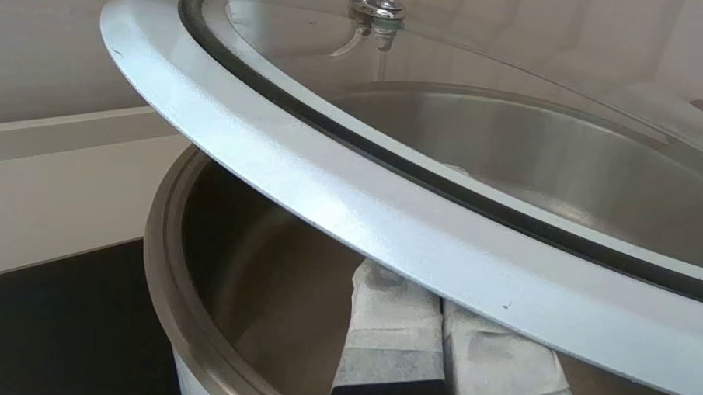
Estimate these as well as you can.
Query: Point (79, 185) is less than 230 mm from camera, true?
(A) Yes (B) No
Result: B
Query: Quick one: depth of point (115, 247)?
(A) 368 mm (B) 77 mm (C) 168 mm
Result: A
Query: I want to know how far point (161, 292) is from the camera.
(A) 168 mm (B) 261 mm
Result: A
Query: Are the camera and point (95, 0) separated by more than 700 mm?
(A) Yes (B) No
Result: B
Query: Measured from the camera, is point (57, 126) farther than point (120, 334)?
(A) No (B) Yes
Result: B
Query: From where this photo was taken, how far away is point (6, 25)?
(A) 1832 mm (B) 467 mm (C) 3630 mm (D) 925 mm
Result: B
